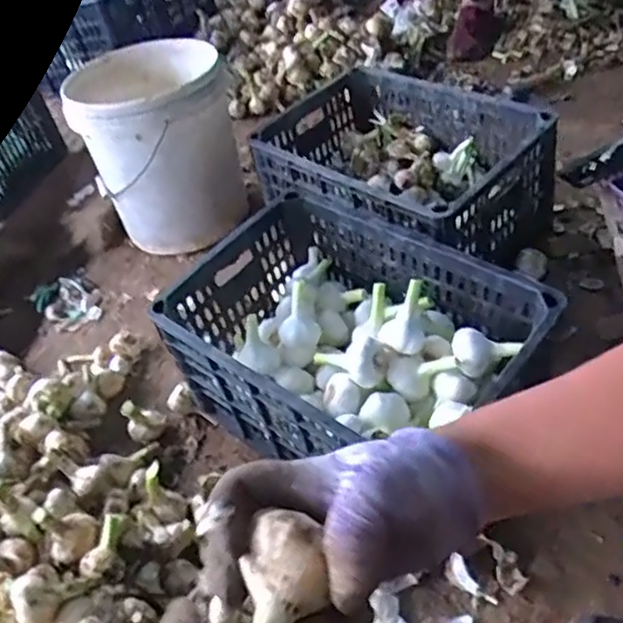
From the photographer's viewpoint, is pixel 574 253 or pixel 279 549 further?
pixel 574 253

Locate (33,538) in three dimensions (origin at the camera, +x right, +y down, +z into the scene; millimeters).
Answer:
(-340, 278, 813)

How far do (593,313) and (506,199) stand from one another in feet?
0.728

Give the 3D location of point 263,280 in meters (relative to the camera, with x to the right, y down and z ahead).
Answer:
(-0.074, -0.048, 1.020)

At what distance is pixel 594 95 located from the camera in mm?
1554

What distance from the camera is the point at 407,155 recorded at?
47.75 inches

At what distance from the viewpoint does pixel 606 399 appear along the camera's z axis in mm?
328

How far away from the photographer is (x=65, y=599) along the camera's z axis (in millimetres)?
725

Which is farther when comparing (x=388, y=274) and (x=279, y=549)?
(x=388, y=274)

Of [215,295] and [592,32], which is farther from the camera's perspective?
[592,32]

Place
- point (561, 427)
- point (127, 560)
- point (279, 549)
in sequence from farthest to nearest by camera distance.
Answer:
point (127, 560)
point (561, 427)
point (279, 549)

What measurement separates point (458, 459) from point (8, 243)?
1228mm

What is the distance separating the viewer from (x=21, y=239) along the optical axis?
134.1 centimetres

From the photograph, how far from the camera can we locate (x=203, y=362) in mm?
845

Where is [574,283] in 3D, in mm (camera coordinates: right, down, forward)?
(418, -45, 1055)

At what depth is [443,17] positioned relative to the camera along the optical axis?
2.035 m

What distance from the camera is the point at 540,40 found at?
181.2 cm

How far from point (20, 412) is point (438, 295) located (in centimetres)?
63.2

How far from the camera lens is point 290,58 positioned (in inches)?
70.44

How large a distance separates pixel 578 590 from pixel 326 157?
854 millimetres

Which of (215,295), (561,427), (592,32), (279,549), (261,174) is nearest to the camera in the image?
(279,549)

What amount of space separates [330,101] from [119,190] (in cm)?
43.7

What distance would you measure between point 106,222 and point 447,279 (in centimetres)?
83.1
